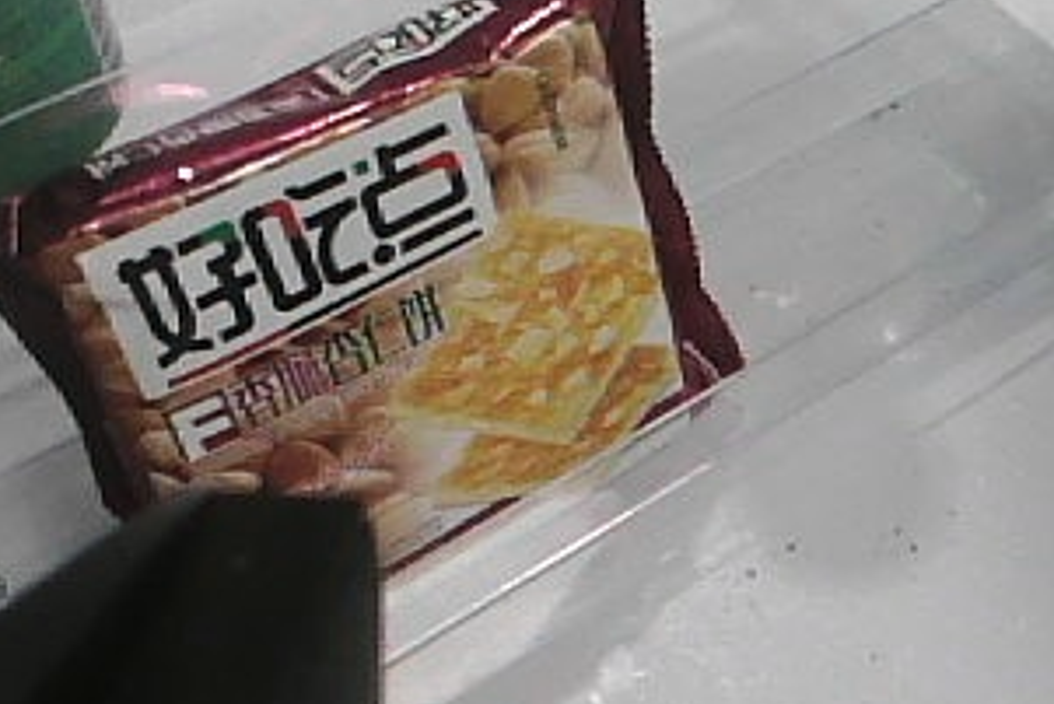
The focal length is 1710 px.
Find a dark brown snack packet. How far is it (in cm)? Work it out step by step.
Position in the image: (400, 281)
Edges: (83, 433), (666, 175)
Span in pixels = sqrt((666 - 83)^2 + (433 - 175)^2) = 638 px
Real span: about 13.5 cm
Depth = focal length * real span / span in pixels = 1710 * 13.5 / 638 = 36.2 cm
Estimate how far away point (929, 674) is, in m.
0.403
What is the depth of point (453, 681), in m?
0.397
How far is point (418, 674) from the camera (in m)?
0.398
